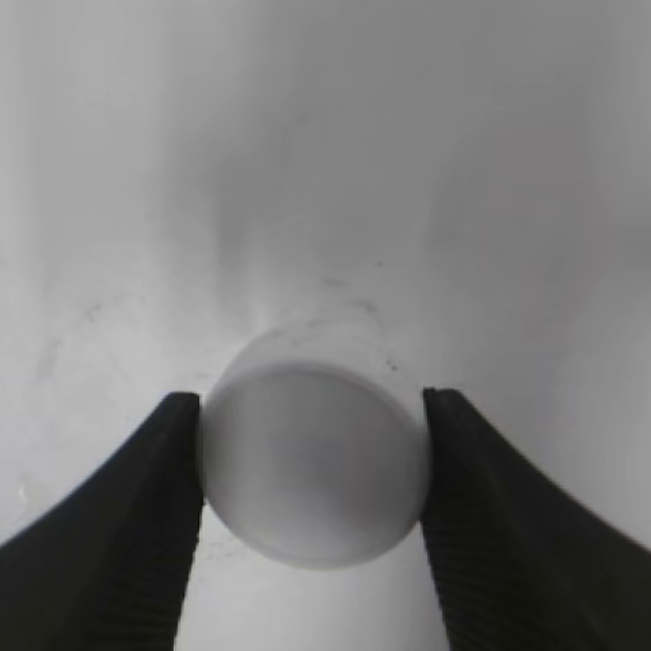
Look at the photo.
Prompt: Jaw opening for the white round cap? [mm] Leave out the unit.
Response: 37

